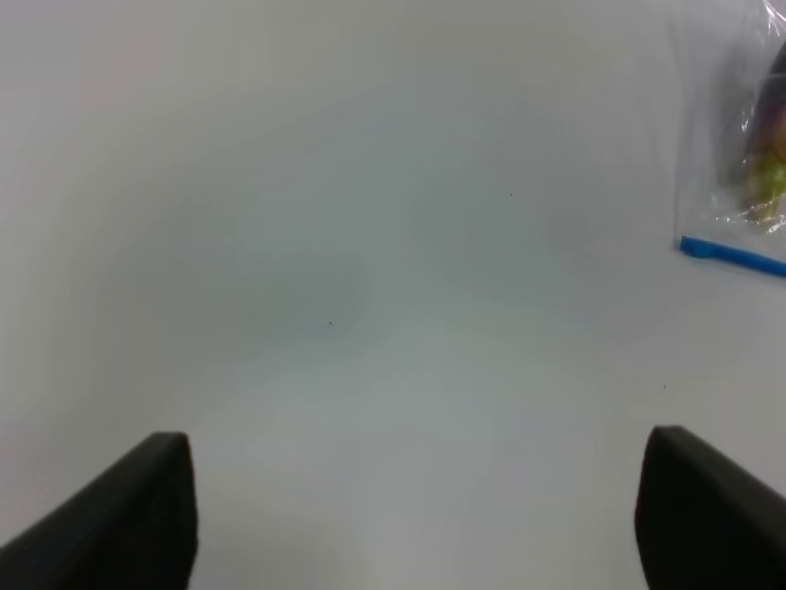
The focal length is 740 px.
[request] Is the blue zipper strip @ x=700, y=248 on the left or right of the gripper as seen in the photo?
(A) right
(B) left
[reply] (A)
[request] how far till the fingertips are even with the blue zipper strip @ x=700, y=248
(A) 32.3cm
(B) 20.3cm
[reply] (A)
